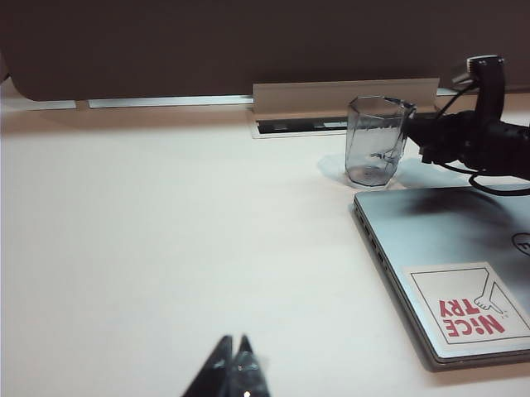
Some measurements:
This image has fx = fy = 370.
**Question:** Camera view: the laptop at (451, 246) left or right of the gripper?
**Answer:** right

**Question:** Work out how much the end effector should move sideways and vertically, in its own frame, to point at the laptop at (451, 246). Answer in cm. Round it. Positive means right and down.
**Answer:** (19, 16)

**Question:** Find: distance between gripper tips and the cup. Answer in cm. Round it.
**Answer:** 42

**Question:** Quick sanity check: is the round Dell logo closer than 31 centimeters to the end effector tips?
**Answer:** No

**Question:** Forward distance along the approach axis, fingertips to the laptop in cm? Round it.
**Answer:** 26

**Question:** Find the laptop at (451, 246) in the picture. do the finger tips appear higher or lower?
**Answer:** Lower

